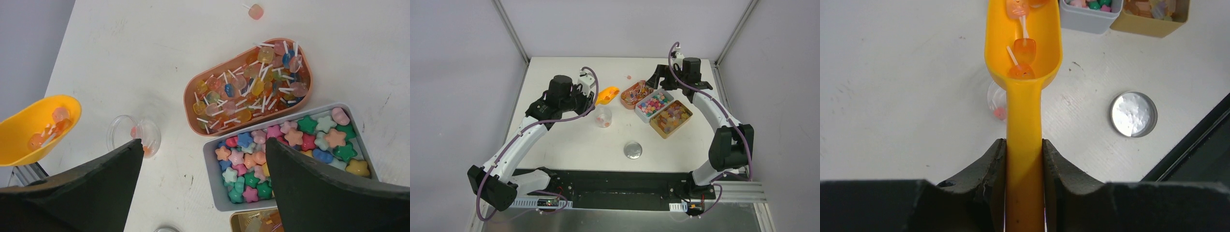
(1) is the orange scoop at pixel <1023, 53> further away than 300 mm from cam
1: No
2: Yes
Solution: 1
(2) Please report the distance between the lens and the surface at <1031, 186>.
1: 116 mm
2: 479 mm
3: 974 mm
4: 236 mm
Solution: 1
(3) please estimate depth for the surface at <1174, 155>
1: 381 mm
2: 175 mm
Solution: 1
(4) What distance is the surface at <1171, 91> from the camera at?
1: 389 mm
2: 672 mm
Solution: 1
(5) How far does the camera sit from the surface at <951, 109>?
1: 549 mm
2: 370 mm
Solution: 2
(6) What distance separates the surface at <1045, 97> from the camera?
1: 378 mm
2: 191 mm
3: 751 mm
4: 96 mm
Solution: 1
